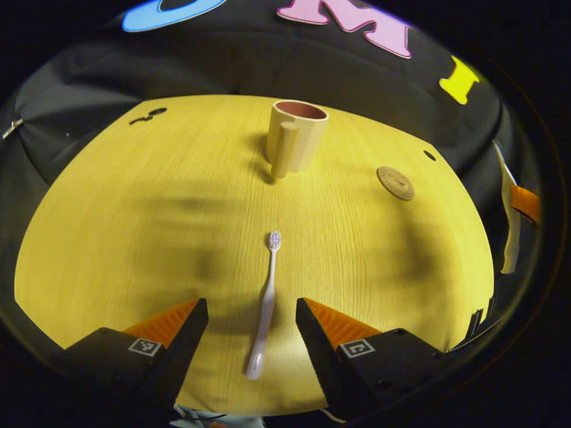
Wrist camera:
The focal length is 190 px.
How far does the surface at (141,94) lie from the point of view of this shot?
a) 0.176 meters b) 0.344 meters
b) 0.344 meters
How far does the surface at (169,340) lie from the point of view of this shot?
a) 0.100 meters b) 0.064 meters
b) 0.064 meters
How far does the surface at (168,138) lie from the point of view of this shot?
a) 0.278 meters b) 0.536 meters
a) 0.278 meters
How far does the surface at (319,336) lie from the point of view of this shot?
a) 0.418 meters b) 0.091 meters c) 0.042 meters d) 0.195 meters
b) 0.091 meters
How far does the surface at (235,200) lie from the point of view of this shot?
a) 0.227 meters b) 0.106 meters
a) 0.227 meters
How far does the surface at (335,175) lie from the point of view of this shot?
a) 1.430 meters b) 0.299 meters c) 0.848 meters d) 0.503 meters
b) 0.299 meters
